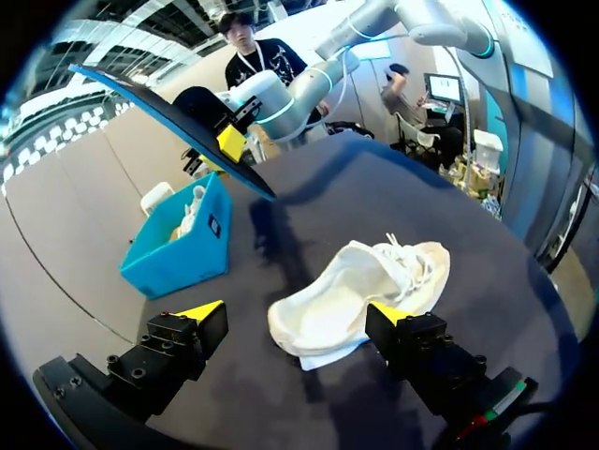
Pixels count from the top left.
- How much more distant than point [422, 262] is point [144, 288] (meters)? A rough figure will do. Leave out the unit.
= 0.19
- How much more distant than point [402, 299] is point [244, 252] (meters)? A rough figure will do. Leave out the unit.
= 0.26
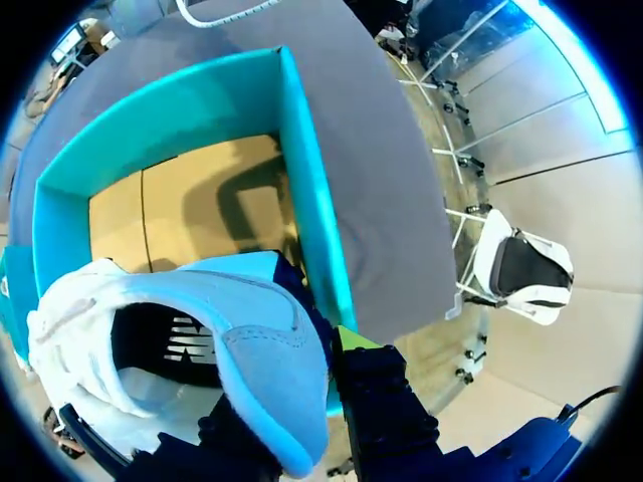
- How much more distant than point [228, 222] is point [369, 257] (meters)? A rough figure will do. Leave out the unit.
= 0.04
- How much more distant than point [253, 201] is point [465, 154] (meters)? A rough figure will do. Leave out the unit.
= 0.97
